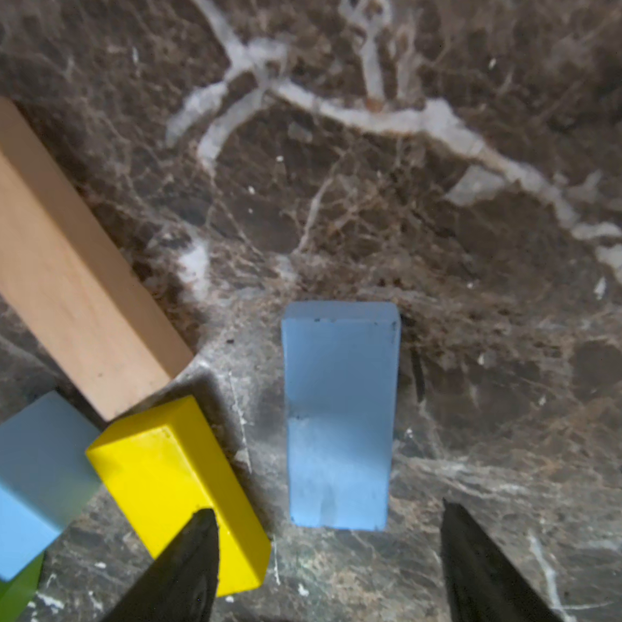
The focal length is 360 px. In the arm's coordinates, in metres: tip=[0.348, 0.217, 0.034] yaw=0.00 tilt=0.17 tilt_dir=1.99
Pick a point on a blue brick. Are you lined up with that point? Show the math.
Blue brick: at (340, 413)
Spot straight below the gripper: (332, 504)
Gap right in the picture: about 0.002 m
Gap up in the picture: about 0.028 m
Picture right, in the arm's axes = (cos(yaw), sin(yaw)) = (cos(0.00), sin(0.00)) = (1.000, 0.000)
Picture up, in the arm's axes = (-sin(yaw), cos(yaw)) = (0.000, 1.000)
Move = gap right * picture right + gap up * picture up = 0.002 * (1.000, 0.000) + 0.028 * (0.000, 1.000) = (0.002, 0.028) m
Goal = tip + move = (0.348, 0.217) + (0.002, 0.028) = (0.350, 0.245) m
Distance to move = sqrt(0.002^2 + 0.028^2) = 0.028 m
Lined up (within 0.02 m)? 0.028 >= 0.02, so no
